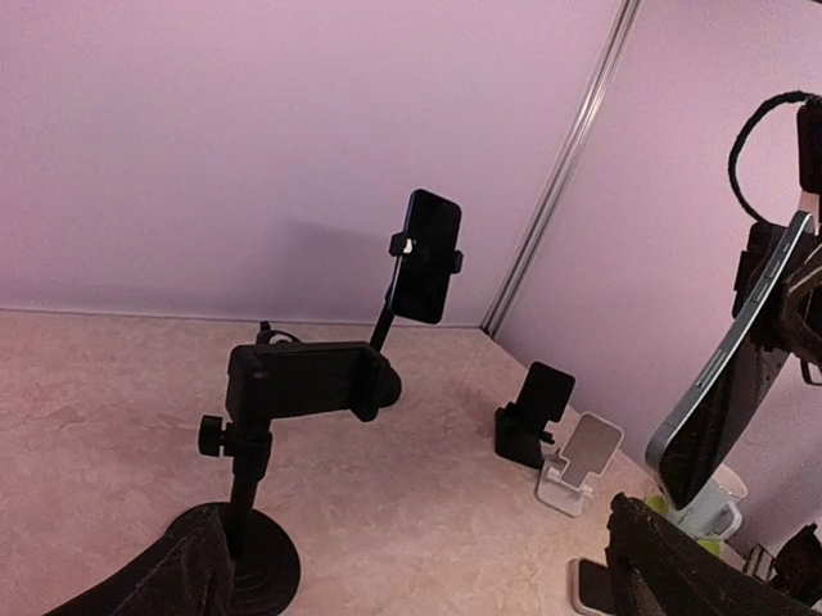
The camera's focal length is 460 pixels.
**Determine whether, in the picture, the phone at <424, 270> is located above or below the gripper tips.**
above

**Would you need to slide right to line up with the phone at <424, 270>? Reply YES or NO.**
YES

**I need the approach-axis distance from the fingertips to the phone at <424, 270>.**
41.1cm

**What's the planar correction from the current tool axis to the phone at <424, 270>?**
right by 1.4cm, down by 9.6cm

